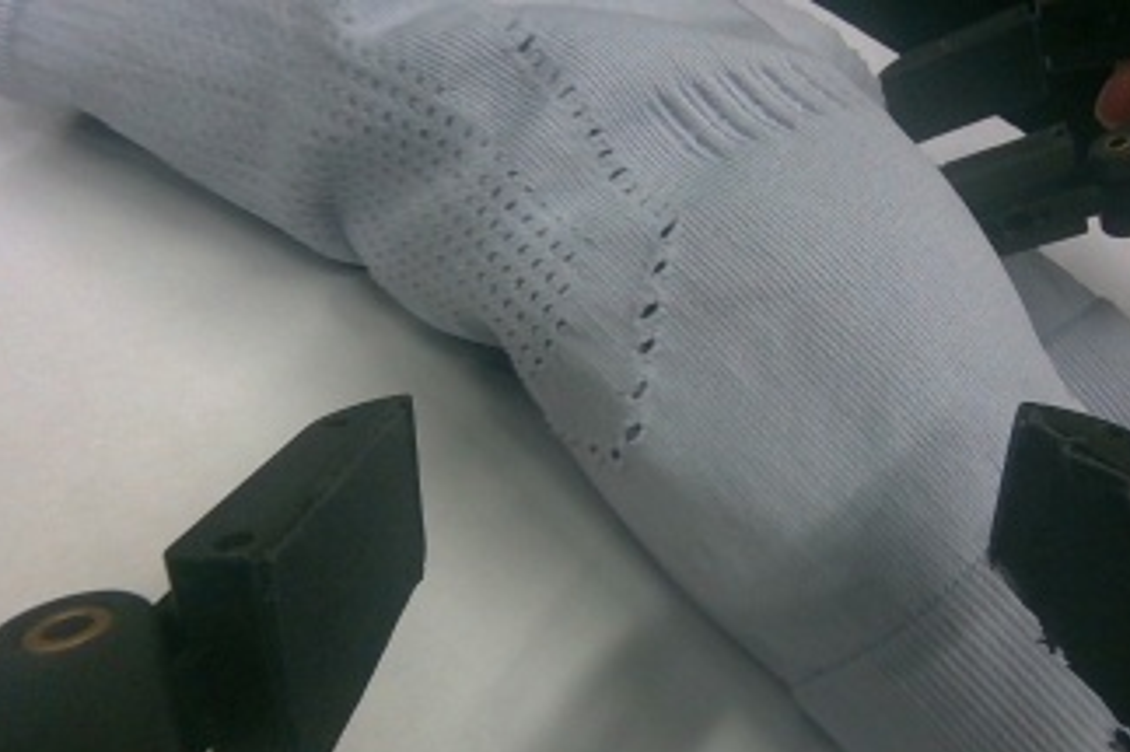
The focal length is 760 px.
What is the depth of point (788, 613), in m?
0.138
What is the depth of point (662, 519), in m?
0.143
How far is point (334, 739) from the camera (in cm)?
7.6
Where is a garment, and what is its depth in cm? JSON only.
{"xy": [774, 316], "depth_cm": 13.4}
